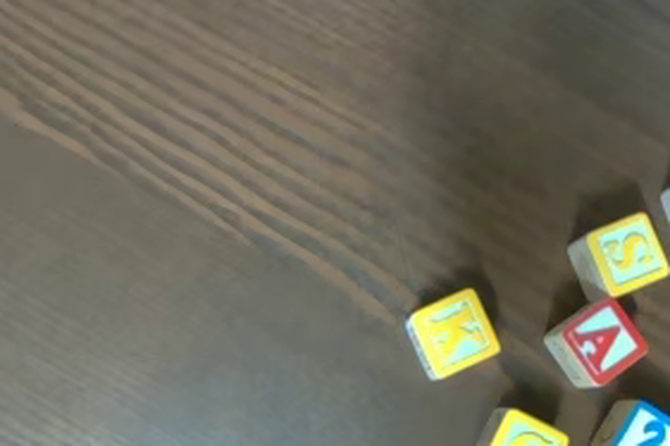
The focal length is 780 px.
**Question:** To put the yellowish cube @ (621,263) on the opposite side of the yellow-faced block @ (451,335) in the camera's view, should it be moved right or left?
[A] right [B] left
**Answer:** [B]

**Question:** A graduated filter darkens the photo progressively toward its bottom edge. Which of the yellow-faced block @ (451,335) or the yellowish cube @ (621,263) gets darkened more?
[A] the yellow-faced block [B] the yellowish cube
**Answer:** [A]

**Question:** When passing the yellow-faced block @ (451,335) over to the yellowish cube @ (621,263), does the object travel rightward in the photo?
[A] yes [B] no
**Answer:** [A]

